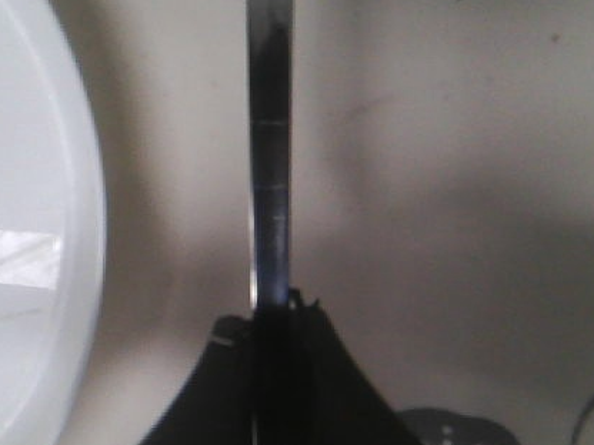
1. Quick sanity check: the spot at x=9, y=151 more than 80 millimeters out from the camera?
Yes.
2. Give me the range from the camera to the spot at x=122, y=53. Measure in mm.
149
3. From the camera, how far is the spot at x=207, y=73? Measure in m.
0.149
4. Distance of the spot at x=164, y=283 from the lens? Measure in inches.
6.1
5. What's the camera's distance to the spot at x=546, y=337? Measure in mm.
157
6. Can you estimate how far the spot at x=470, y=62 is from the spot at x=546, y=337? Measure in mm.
61
